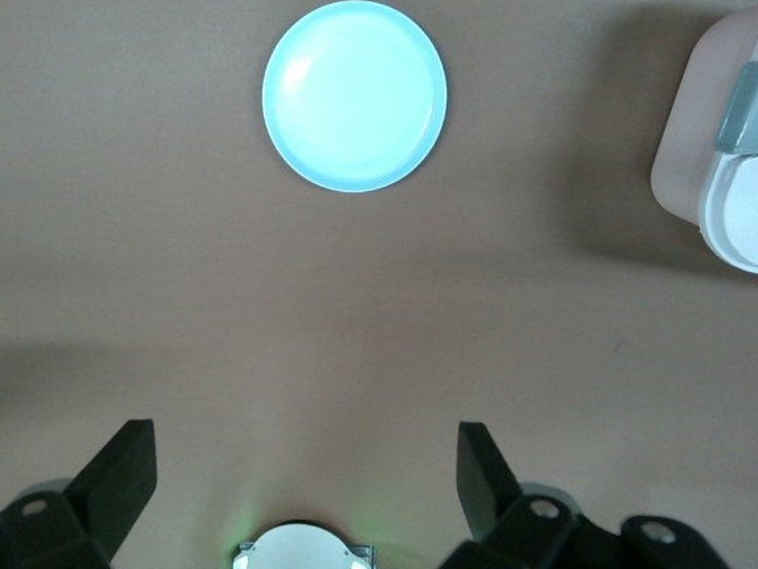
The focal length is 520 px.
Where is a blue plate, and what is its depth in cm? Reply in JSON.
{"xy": [355, 78], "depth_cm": 52.3}
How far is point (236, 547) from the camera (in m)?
0.71
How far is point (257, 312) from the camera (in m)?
0.61
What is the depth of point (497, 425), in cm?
63.2
